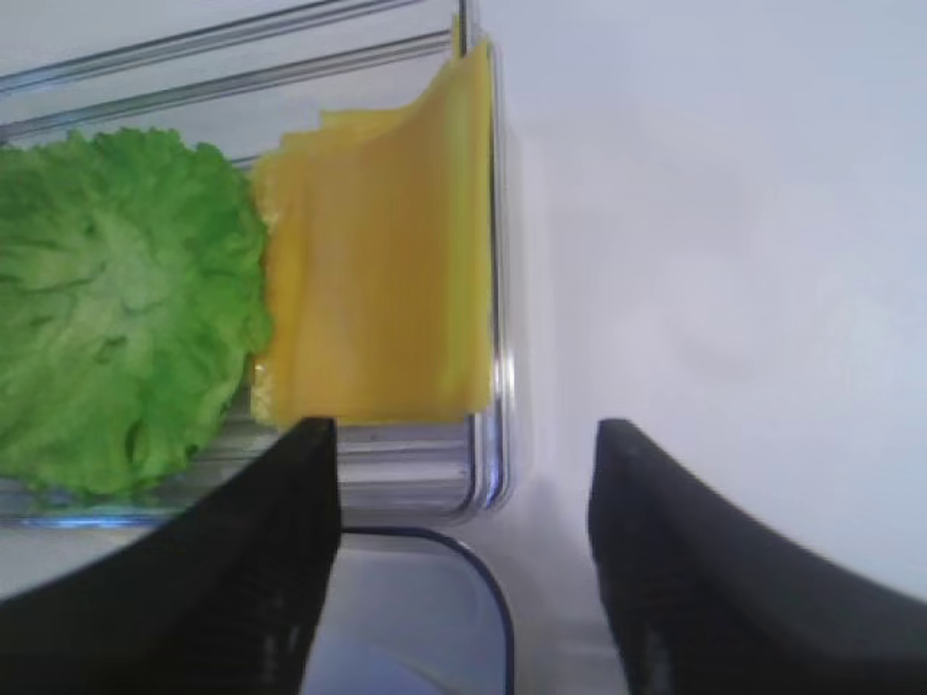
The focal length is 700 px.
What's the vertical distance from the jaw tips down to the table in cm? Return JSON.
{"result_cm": 9.9}

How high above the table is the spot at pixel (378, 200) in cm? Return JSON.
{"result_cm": 4.5}

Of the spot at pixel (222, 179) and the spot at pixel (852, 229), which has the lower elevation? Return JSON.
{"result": "spot at pixel (852, 229)"}

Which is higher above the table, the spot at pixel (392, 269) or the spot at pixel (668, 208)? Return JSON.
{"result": "spot at pixel (392, 269)"}

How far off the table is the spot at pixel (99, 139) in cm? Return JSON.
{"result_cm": 3.7}

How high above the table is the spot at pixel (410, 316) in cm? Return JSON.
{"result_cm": 5.7}

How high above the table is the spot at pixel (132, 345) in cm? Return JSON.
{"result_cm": 3.4}

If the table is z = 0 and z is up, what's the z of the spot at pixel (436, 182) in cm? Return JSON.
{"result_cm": 6.7}

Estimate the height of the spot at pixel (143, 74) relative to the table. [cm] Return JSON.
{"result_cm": 1.5}

